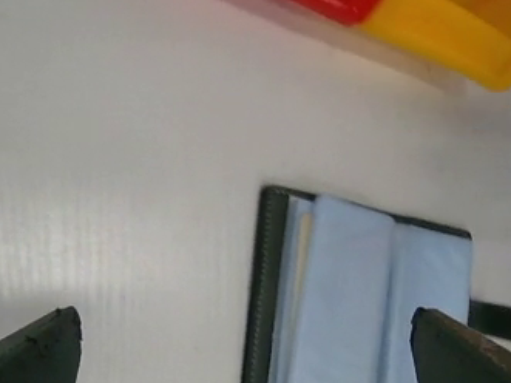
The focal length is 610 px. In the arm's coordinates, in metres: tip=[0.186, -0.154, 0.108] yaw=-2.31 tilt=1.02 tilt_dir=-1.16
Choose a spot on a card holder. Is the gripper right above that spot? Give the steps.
Card holder: at (345, 271)
Going straight down, the gripper lands at: (98, 296)
Offset right in the image ≈ 0.120 m
Offset up in the image ≈ 0.008 m
Image right, in the arm's axes = (cos(yaw), sin(yaw)) = (cos(-2.31), sin(-2.31)) = (-0.674, -0.739)
Image up, in the arm's axes = (-sin(yaw), cos(yaw)) = (0.739, -0.674)
Move = offset right * image right + offset up * image up = 0.120 * (-0.674, -0.739) + 0.008 * (0.739, -0.674) = (-0.075, -0.094) m
Goal = tip + move = (0.186, -0.154) + (-0.075, -0.094) = (0.111, -0.248) m
Distance to move = sqrt((-0.075)^2 + (-0.094)^2) = 0.120 m
Lined up (within 0.02 m)? 0.120 >= 0.02, so no
